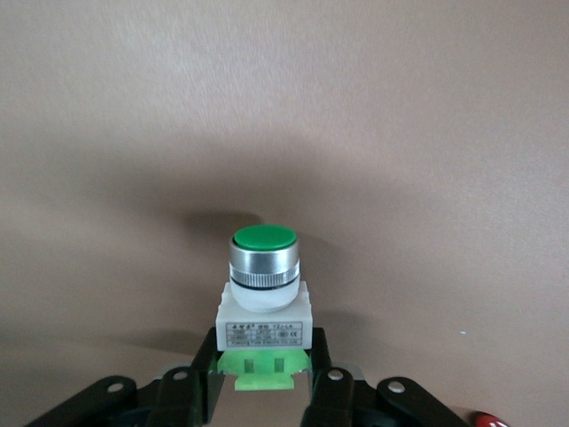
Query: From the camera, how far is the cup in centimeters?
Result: I can't spot any cup.
